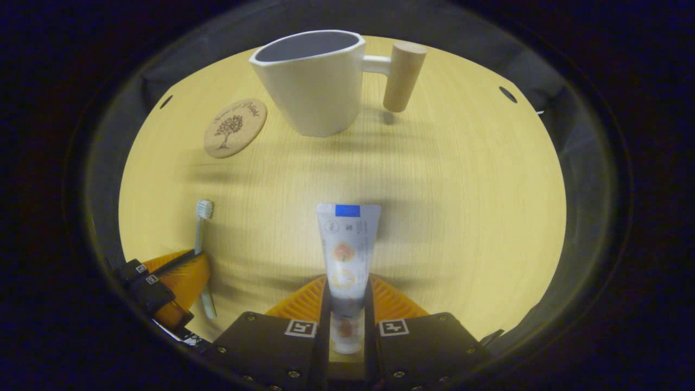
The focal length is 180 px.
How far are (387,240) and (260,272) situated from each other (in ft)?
0.411

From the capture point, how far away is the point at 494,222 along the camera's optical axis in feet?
0.484

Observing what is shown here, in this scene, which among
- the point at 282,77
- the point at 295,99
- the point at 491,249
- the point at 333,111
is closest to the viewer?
the point at 282,77

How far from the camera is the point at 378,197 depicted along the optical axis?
0.150m

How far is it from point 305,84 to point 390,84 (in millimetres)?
71

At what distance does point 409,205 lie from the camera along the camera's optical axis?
0.491ft

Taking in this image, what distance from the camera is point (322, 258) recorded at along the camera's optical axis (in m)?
0.142

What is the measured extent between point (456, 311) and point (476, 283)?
0.045m

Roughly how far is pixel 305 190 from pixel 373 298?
0.113 metres

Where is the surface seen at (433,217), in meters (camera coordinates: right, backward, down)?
(0.080, -0.148, 0.019)

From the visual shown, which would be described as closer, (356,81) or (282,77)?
(282,77)

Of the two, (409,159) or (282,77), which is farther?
(409,159)

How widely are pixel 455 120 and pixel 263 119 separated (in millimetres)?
230

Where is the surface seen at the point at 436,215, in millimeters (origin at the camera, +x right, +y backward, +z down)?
(83, -148, 17)

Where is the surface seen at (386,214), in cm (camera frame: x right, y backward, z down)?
(3.3, -14.8, 1.4)

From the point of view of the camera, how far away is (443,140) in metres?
0.161

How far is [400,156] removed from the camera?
15.7 cm

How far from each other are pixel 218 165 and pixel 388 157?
0.185 m

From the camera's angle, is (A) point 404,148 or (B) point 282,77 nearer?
(B) point 282,77

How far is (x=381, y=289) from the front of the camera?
111 millimetres

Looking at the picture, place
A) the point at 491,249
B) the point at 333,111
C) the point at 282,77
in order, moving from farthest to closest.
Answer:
1. the point at 491,249
2. the point at 333,111
3. the point at 282,77

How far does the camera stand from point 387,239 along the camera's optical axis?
0.476 ft

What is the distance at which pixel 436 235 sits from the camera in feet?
0.478
